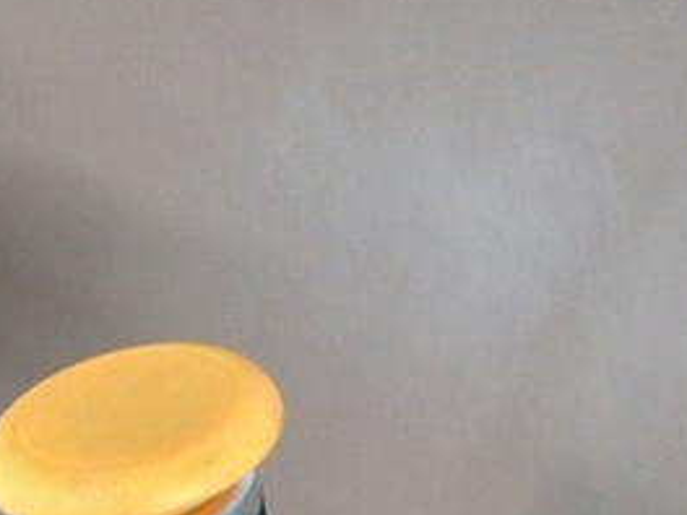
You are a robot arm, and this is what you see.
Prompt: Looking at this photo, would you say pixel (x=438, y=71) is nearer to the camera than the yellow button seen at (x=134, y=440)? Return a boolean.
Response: false

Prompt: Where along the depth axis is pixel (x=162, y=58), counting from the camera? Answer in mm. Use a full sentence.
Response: Relative to the camera, pixel (x=162, y=58) sits at a depth of 476 millimetres.

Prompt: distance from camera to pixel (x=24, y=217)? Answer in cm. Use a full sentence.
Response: In this image, the depth of pixel (x=24, y=217) is roughly 47.5 centimetres.

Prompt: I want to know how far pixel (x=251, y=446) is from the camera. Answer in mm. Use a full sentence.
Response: In camera coordinates, pixel (x=251, y=446) has a depth of 128 millimetres.

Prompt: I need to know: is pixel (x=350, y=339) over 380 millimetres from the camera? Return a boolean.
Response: true

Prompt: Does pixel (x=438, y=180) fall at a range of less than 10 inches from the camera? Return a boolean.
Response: false

